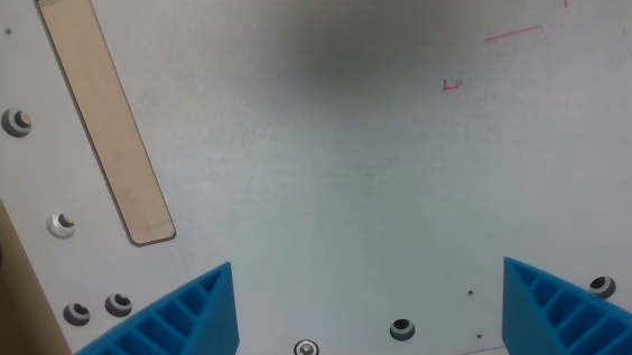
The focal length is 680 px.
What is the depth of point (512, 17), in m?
0.45
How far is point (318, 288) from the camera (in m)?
0.54
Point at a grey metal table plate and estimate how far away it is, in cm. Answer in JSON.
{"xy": [359, 175], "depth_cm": 49.8}
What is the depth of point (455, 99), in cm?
47.3
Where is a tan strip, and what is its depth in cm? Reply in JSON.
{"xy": [101, 109], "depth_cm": 47.4}
